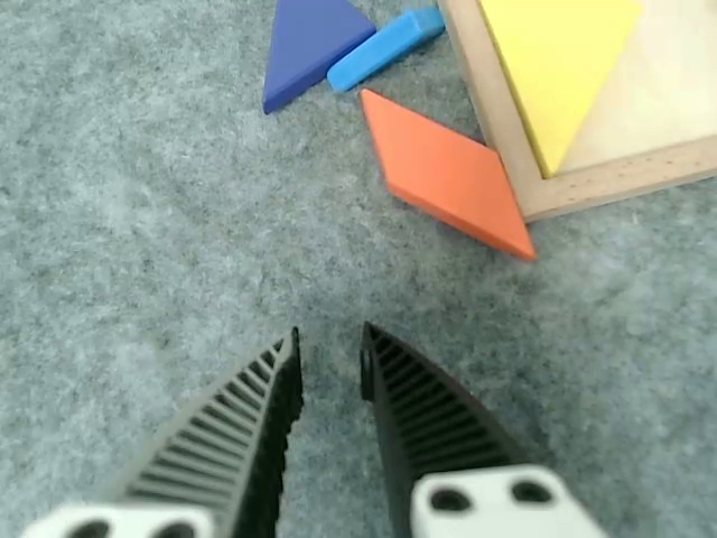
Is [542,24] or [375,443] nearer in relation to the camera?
[375,443]

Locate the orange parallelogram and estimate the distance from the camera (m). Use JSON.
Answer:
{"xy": [448, 177], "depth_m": 0.155}

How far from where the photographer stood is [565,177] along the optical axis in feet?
0.51

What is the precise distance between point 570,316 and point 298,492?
93 mm

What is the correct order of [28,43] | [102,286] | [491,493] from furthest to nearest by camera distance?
[28,43], [102,286], [491,493]

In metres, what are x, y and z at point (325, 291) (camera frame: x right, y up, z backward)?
(-0.009, -0.007, -0.156)

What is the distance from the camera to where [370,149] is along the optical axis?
0.553ft

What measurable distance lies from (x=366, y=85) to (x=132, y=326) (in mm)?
110

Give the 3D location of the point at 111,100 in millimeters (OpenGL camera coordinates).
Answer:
(-85, 59, -177)

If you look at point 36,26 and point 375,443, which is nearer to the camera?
point 375,443

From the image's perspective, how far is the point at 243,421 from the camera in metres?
0.10

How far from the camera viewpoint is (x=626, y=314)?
0.15 m

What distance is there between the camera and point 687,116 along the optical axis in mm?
163

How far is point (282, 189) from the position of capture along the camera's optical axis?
166mm

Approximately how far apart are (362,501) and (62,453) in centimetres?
8.9

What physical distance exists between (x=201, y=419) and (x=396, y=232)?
0.285 ft

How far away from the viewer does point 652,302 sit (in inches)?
5.93

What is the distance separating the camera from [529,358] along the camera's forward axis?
0.486 ft
